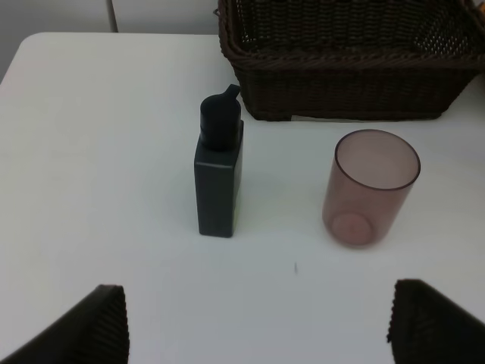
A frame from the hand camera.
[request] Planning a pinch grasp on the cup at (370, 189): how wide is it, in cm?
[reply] 6.3 cm
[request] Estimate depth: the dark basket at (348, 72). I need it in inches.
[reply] 18.8 in
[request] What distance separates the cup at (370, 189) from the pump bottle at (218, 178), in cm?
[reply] 12.0 cm
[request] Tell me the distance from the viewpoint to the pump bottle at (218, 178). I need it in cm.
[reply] 37.2 cm
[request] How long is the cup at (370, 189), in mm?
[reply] 110 mm
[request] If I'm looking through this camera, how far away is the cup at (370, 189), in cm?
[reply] 35.9 cm
